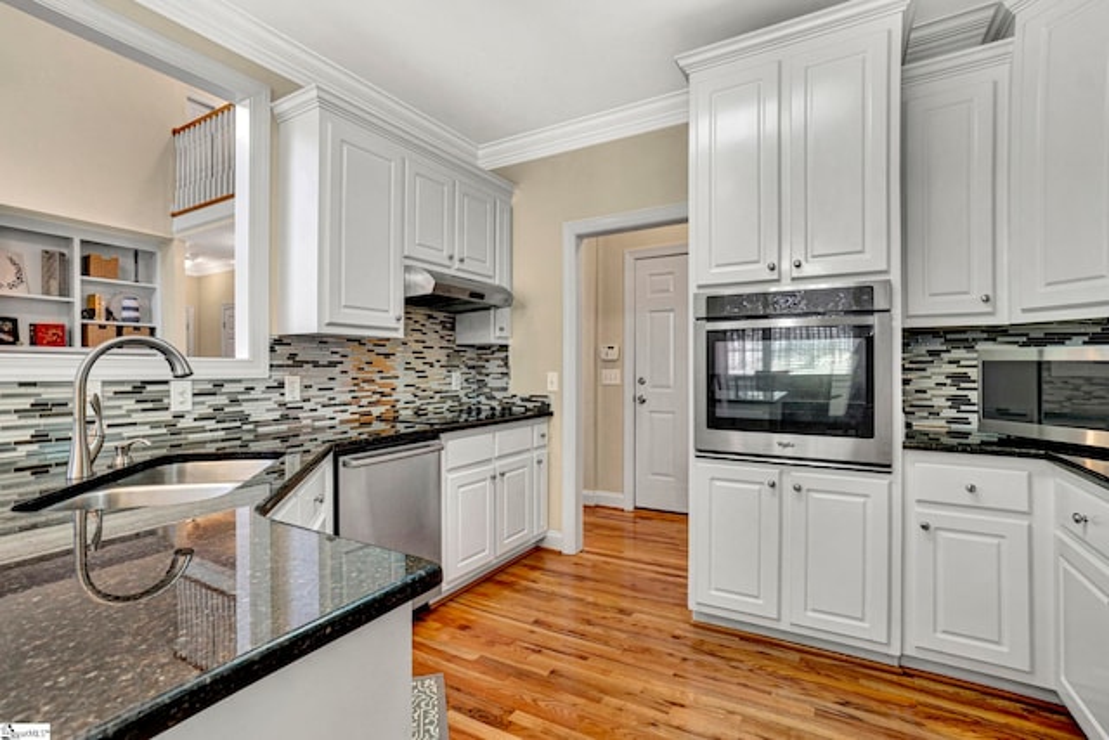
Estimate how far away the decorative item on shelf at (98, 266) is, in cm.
439.8
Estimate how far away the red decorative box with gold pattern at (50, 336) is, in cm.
423.4
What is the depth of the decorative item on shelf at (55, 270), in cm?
429.7
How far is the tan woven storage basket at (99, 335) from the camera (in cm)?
445.7
